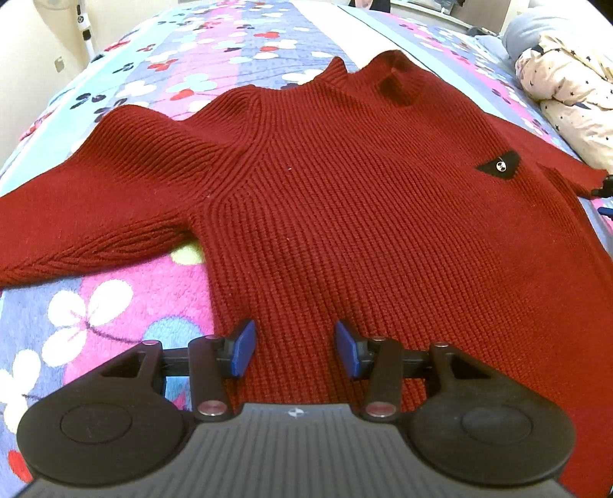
What's farther from the viewpoint: the surface at (443,249) or the surface at (241,308)?
1: the surface at (443,249) 2: the surface at (241,308)
1: the surface at (443,249)
In terms of distance from the camera, does the surface at (366,312) exceed the surface at (467,112)?
1: No 2: Yes
1: No
Need the farther of the surface at (155,260) and the surface at (484,119) from the camera.
1: the surface at (484,119) 2: the surface at (155,260)
1: the surface at (484,119)
Camera distance of the surface at (211,159)?
1: 10.6 centimetres 2: 5.2 centimetres 3: 21.6 centimetres
3: 21.6 centimetres
